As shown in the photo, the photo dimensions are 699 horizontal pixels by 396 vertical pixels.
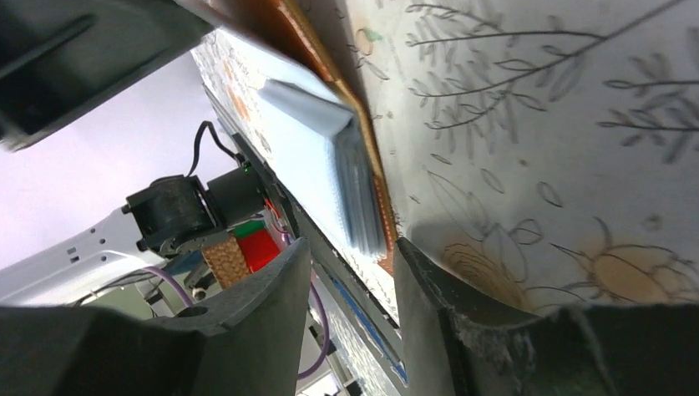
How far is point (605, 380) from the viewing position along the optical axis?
0.094 ft

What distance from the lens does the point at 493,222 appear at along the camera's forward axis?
0.095 meters

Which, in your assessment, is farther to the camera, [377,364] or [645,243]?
[377,364]

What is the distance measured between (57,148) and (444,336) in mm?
720

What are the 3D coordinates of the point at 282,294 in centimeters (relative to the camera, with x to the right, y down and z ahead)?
(-1.7, 2.5, 9.2)

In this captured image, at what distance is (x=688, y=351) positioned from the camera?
0.097ft

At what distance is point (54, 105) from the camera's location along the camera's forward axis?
141mm

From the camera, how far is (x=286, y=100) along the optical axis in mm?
171

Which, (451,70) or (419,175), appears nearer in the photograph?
(451,70)

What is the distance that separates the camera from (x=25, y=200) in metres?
0.593

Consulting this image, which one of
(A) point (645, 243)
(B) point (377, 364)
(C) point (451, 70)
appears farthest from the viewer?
(B) point (377, 364)

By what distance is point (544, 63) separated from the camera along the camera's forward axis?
0.203ft

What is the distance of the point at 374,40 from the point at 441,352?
8.4 cm

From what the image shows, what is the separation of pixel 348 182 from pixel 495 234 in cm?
6.5

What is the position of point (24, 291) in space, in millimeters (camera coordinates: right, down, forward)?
(-319, 92, 353)

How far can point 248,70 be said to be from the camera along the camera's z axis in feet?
0.879

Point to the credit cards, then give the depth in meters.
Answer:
(351, 185), 0.146 meters

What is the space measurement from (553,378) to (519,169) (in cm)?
5.2
